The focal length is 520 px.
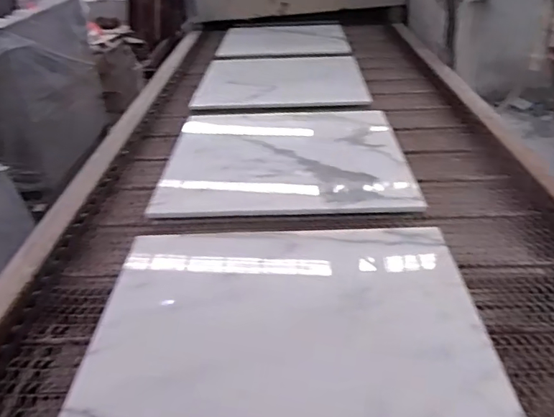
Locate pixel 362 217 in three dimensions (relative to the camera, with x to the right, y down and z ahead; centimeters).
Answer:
(13.6, 1.4, 81.8)

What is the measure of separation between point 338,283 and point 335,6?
67.92 inches

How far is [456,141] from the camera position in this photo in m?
1.066

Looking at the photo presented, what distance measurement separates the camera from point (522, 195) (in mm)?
846

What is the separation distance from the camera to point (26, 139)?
1952 millimetres

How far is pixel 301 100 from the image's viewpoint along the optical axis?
4.337ft

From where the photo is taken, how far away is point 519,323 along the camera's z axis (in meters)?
0.616

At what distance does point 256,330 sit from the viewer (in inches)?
23.84

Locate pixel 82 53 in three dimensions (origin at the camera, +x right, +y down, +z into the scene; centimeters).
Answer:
(-89.8, -71.4, 237.8)

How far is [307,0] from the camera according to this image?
202.4 centimetres

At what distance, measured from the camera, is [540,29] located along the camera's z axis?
90.50 inches

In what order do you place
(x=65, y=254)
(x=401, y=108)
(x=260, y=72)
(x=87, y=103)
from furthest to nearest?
(x=87, y=103) > (x=260, y=72) > (x=401, y=108) > (x=65, y=254)

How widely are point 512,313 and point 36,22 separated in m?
1.863

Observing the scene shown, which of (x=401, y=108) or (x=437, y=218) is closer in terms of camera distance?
(x=437, y=218)

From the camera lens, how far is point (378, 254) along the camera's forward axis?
713mm

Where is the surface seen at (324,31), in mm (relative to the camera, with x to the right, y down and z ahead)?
(170, -633, 1848)

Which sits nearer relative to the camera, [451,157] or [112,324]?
[112,324]

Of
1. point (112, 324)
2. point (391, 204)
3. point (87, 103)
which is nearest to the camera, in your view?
point (112, 324)

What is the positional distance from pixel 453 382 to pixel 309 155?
0.551 m

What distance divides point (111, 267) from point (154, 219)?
12.5 centimetres

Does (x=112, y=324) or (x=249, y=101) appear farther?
(x=249, y=101)

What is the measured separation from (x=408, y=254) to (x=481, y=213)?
0.189 metres

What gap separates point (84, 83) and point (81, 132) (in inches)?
8.41
